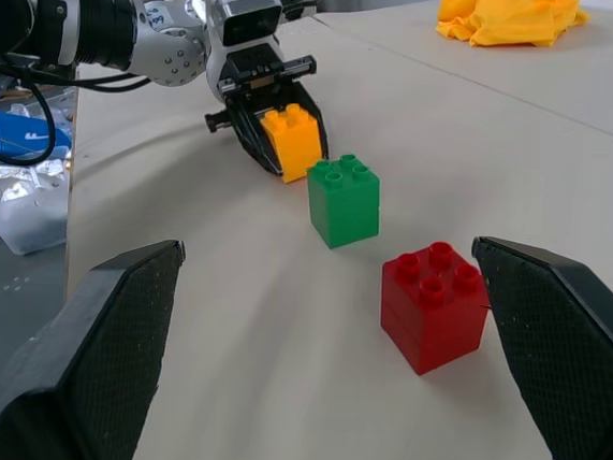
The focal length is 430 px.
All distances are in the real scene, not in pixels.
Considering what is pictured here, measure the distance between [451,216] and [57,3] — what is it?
0.961ft

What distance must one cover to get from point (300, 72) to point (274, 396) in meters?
0.244

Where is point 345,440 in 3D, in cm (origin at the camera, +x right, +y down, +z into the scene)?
(1.4, 7.4, 15.0)

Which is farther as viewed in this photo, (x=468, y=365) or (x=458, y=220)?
(x=458, y=220)

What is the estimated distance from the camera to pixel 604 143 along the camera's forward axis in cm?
29.9

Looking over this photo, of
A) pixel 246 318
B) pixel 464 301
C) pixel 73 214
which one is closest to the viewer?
pixel 464 301

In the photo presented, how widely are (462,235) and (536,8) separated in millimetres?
454

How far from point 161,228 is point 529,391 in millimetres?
234

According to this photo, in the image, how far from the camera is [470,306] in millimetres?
155

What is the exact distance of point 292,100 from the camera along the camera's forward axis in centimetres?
32.7

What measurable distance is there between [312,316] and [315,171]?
81 mm

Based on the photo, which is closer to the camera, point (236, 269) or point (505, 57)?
point (236, 269)

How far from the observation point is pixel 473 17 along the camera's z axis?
21.34 inches

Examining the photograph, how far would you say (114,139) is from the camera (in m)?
0.386

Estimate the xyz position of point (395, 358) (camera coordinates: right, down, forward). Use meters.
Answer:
(0.037, 0.053, 0.176)

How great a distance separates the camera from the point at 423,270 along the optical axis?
0.166 m

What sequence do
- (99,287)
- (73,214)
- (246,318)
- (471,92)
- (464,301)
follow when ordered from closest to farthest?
(99,287) < (464,301) < (246,318) < (73,214) < (471,92)

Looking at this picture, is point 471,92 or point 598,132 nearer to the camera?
point 598,132

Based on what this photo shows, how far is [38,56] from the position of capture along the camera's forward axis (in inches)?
11.67

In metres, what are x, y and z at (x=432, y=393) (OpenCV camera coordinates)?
(0.048, 0.062, 0.161)

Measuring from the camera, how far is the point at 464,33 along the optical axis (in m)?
0.563

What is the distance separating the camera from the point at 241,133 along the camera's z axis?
1.015 feet
